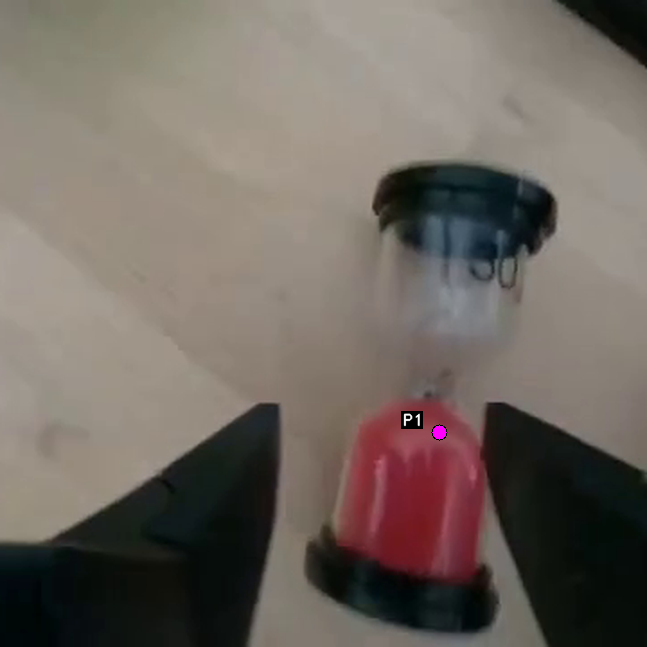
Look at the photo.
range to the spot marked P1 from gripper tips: 1.4 in
